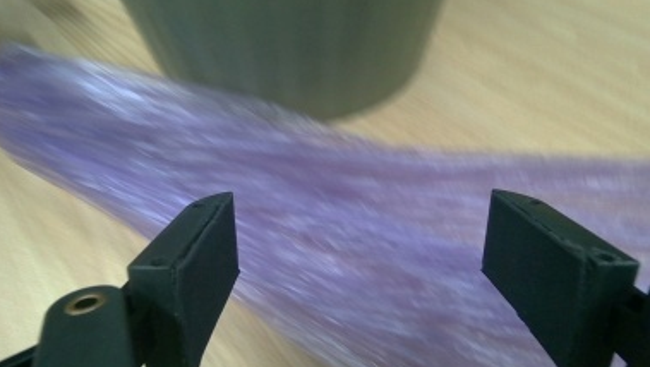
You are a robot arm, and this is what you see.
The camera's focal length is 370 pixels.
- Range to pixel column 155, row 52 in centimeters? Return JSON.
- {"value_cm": 18.5}
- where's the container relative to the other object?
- The greenish container is right next to the purple plastic, on its far side.
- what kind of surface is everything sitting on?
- It's a light, wood-look surface.
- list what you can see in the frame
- purple shiny plastic, greenish container, black gripper fingers
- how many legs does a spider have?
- eight
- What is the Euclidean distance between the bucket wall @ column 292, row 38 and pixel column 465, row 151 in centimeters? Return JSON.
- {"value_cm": 9.6}
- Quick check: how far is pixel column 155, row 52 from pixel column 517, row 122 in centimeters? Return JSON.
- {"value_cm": 18.7}
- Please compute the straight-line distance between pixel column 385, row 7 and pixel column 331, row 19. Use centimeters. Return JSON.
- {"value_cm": 2.3}
